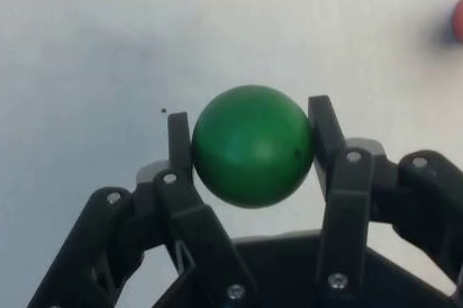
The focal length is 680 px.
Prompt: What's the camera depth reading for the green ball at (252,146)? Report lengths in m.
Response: 0.195 metres

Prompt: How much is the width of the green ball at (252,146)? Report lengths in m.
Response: 0.035 metres

